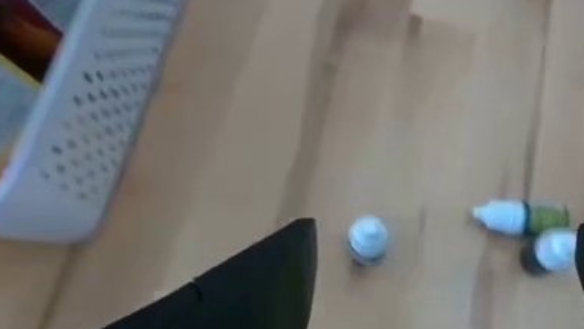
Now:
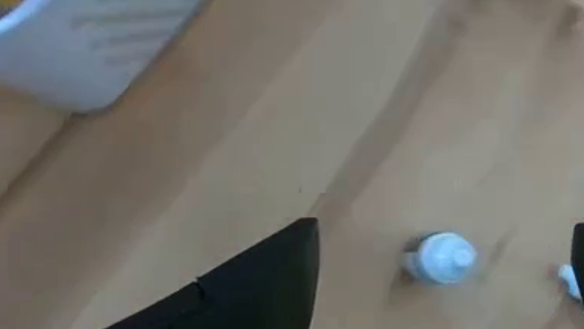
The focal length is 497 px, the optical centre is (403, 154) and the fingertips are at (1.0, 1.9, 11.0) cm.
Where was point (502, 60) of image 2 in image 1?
[373, 80]
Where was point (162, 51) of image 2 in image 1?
[118, 179]
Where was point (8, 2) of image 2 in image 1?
out of view
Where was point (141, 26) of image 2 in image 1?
[95, 164]
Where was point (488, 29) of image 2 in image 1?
[354, 63]
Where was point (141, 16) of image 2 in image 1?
[92, 156]
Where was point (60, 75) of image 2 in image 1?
[48, 217]
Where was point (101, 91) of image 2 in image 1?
[84, 220]
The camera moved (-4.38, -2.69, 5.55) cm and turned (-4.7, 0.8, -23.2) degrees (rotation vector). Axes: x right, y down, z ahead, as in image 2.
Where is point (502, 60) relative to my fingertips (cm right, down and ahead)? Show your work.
In image 1: (373, 80)
Lens distortion: small
Without the rotation = (373, 80) rotated by (4.7, -0.8, 23.2) degrees = (406, 31)
Shift in x = 406 − 502 = -96 px
Pixels from centre = 406 − 403 = 3 px
Depth = (focal length × move right − pixels from centre × move ahead) ÷ shift = (497 × (-4.38) − 3 × 5.55) ÷ (-96) = (-2176.86 − 16.65) ÷ (-96) = -2193.51 ÷ (-96) = 22.8 cm
Right of the camera = (x − centre x) × depth ÷ focal length = (502 − 403) × 22.8 ÷ 497 = 4.5 cm
Down from the camera = (y − centre y) × depth ÷ focal length = (60 − 154) × 22.8 ÷ 497 = -4.3 cm
Offset = (right, down, depth) − fingertips = (4.5, -4.3, 22.8) − (1.0, 1.9, 11.0) = (3.5, -6.2, 11.8) cm
Between the fingers? no
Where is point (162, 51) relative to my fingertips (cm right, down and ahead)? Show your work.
In image 1: (118, 179)
Lens distortion: small
Without the rotation = (118, 179) rotated by (4.7, -0.8, 23.2) degrees = (128, 22)
Shift in x = 128 − 162 = -34 px
Pixels from centre = 128 − 403 = -275 px
Depth = (focal length × move right − pixels from centre × move ahead) ÷ shift = (497 × (-4.38) − (-275) × 5.55) ÷ (-34) = (-2176.86 − (-1526.25)) ÷ (-34) = -650.61 ÷ (-34) = 19.1 cm
Right of the camera = (x − centre x) × depth ÷ focal length = (162 − 403) × 19.1 ÷ 497 = -9.3 cm
Down from the camera = (y − centre y) × depth ÷ focal length = (51 − 154) × 19.1 ÷ 497 = -4.0 cm
Offset = (right, down, depth) − fingertips = (-9.3, -4.0, 19.1) − (1.0, 1.9, 11.0) = (-10.3, -5.9, 8.1) cm
Between the fingers? no
